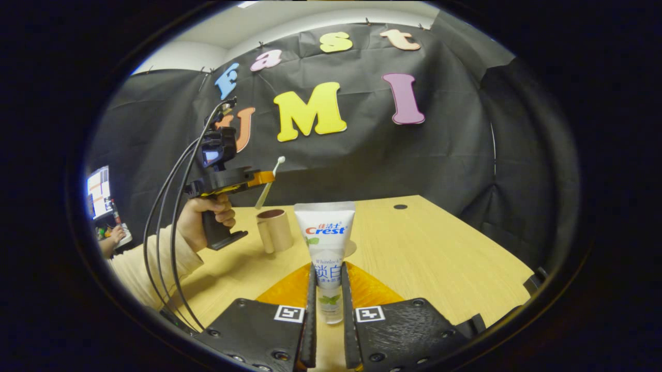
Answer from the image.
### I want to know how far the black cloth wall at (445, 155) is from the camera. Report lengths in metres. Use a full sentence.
The distance from the camera to the black cloth wall at (445, 155) is 0.576 metres.

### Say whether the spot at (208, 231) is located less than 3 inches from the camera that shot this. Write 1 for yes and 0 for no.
0

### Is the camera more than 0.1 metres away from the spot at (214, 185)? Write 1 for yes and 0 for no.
1

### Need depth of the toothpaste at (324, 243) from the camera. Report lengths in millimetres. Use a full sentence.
The toothpaste at (324, 243) appears at a camera distance of 121 millimetres.

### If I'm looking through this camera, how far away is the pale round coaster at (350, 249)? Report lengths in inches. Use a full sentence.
Along the camera's viewing axis, the pale round coaster at (350, 249) is 12.9 inches out.

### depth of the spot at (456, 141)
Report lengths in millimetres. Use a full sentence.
The spot at (456, 141) appears at a camera distance of 537 millimetres.

